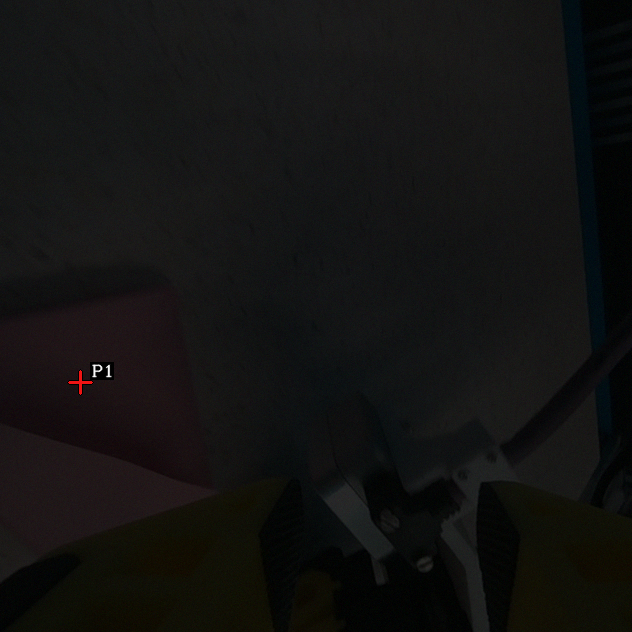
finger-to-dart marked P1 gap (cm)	11
